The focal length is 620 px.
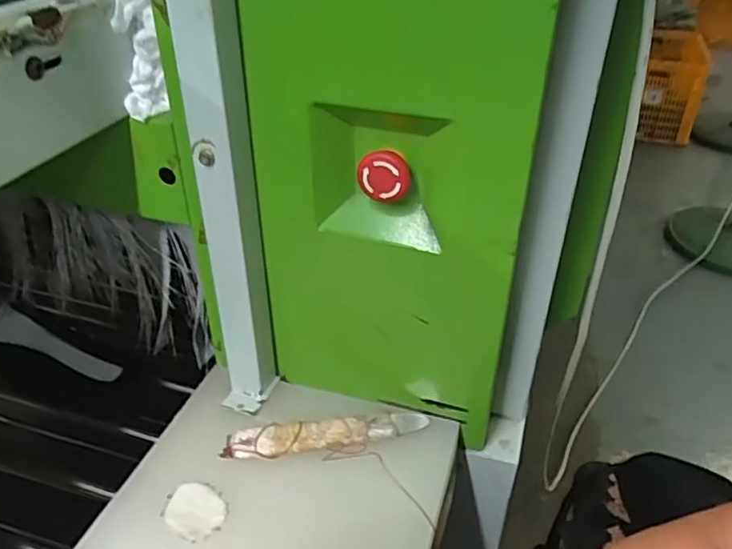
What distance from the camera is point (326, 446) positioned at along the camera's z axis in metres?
0.51

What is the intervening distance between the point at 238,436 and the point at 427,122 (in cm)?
29.1

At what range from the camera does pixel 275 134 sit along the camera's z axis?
0.42 metres

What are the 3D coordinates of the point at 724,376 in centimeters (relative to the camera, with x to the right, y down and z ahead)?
(95.0, 27.0, 161.2)

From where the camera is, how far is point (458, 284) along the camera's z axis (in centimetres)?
46.6

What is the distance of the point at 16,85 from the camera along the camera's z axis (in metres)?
0.37

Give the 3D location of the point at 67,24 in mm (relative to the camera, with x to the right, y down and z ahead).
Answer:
(-186, -156, 394)

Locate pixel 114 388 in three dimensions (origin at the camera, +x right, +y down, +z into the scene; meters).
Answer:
(-0.256, 0.116, 0.640)

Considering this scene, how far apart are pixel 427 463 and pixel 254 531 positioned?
14.8 centimetres

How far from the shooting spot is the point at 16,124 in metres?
0.37

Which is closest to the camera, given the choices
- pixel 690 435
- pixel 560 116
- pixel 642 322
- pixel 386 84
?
pixel 386 84

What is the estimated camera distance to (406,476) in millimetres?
508

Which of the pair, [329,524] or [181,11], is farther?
[329,524]

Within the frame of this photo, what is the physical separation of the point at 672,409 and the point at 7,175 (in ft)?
5.14

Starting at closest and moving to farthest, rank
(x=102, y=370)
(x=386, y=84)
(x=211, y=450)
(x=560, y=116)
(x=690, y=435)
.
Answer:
(x=386, y=84) < (x=560, y=116) < (x=211, y=450) < (x=102, y=370) < (x=690, y=435)

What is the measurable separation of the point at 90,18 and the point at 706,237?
200.2 centimetres

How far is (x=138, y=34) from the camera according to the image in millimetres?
448

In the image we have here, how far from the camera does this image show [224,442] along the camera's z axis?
20.22 inches

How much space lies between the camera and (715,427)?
150.3cm

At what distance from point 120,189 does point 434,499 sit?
36.6 cm

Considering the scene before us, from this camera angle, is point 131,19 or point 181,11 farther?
point 131,19

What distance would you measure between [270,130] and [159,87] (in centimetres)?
9.7

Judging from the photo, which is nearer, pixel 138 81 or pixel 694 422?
pixel 138 81
